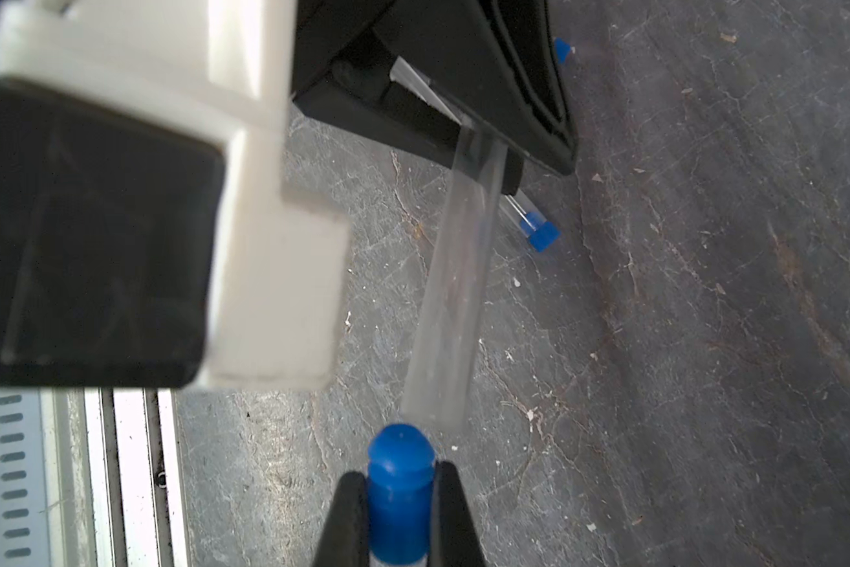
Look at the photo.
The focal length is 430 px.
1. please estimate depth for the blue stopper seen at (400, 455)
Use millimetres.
Looks like 86 millimetres.
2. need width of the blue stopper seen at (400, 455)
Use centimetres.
Around 1.2 centimetres, I'd say.
